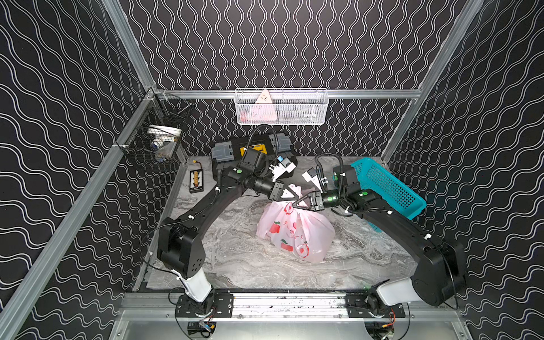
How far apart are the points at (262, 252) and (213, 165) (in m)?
0.445
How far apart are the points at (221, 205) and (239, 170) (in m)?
0.121
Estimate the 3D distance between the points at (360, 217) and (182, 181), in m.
0.907
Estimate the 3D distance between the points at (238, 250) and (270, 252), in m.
0.135
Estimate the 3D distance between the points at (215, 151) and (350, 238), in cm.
73.8
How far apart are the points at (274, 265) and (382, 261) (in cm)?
44.0
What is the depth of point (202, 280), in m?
0.603
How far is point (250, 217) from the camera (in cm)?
98.9
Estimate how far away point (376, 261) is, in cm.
86.5
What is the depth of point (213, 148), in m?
1.022
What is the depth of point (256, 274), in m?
0.829
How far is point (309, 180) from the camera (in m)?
0.719
